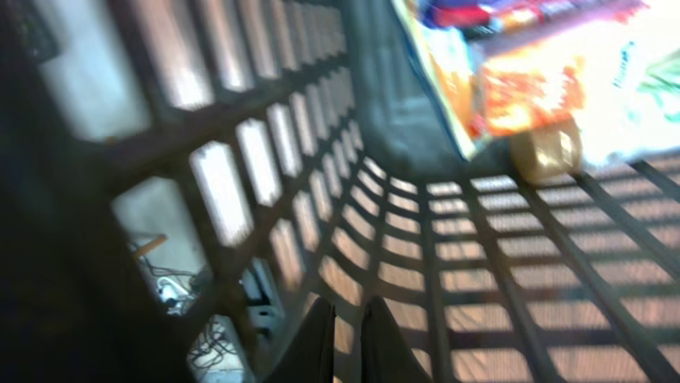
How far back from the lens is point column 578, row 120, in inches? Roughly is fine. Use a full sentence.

The camera is separated from point column 578, row 120 by 8in.

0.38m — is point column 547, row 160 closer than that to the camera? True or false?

True.

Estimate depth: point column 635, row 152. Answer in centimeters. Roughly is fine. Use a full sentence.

The depth of point column 635, row 152 is 21cm.

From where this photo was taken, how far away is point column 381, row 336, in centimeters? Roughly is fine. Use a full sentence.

The camera sees point column 381, row 336 at a depth of 7cm.

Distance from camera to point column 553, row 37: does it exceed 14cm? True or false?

True.

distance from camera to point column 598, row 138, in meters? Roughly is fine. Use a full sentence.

Point column 598, row 138 appears at a camera distance of 0.21m.

